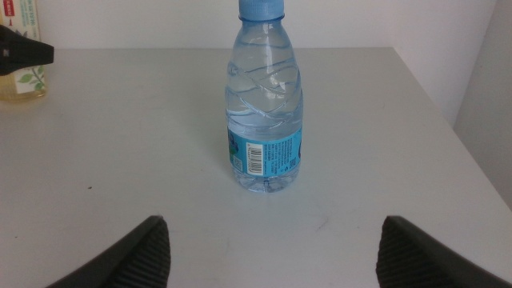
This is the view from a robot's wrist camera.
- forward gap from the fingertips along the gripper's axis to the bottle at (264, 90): 0.163m
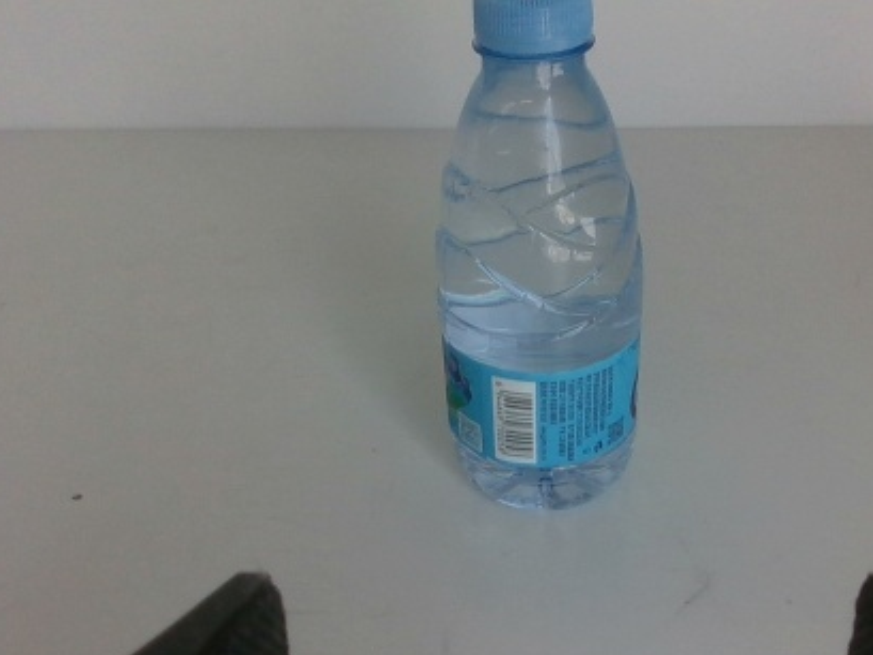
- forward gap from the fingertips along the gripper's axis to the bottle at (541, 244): 0.165m
